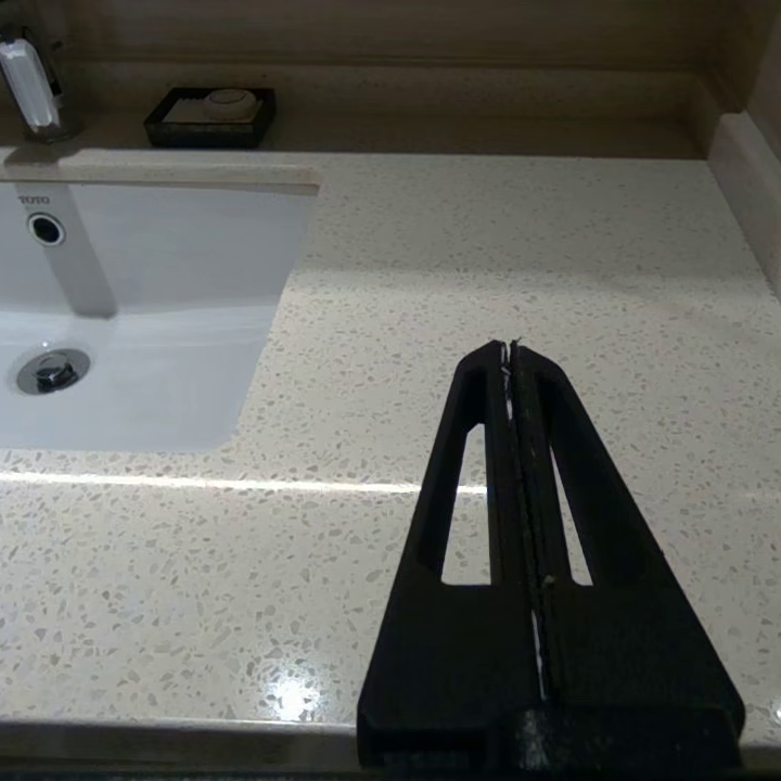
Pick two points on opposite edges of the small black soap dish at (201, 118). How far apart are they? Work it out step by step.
Physical span ≈ 10.8 cm
Opposite edges: (146, 118), (273, 118)
Span in the image = 273 − 146 = 127 px
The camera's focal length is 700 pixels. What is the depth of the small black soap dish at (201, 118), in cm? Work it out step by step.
Distance from the camera = focal length × physical span ÷ span in the image = 700 × 10.8 ÷ 127 = 59.5 cm
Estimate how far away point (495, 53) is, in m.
0.625
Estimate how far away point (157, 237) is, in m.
0.609
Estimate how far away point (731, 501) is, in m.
0.327
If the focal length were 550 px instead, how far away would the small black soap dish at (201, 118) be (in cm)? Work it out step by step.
Distance from the camera = focal length × physical span ÷ span in the image = 550 × 10.8 ÷ 127 = 46.8 cm
